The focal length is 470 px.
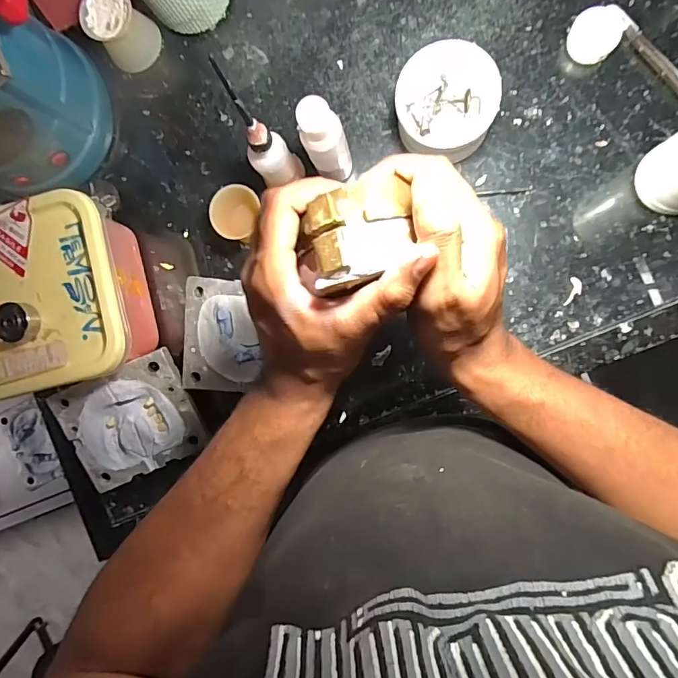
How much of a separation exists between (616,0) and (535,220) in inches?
8.90

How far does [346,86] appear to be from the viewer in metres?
0.494

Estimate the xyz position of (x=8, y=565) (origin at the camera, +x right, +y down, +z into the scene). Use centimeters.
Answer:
(-102.5, 70.5, 146.6)

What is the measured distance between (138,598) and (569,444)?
0.272 meters

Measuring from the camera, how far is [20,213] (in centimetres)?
43.2

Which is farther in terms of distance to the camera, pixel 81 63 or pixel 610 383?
pixel 610 383

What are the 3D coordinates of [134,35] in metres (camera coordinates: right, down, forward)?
(-0.214, -0.319, 0.492)

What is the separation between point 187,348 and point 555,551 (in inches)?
14.87

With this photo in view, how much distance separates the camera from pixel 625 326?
0.467m

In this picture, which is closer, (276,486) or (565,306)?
(276,486)

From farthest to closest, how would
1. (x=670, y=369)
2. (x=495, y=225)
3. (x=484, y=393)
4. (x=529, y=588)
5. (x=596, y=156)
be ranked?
(x=670, y=369) > (x=596, y=156) > (x=484, y=393) > (x=495, y=225) > (x=529, y=588)

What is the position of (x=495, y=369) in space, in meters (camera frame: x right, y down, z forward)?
(0.093, 0.018, 0.277)

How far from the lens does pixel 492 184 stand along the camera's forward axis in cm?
47.5

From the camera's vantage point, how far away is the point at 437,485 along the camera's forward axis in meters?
0.258

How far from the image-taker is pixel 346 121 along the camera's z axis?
0.494m

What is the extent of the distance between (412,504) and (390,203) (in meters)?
0.162

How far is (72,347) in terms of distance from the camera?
43.8 cm

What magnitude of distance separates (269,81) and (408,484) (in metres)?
0.449

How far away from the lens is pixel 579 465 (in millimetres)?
270

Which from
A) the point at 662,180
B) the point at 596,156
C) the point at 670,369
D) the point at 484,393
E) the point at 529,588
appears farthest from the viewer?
the point at 670,369

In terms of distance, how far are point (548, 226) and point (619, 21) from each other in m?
0.199

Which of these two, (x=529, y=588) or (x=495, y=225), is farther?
(x=495, y=225)

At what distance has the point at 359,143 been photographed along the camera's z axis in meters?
0.492
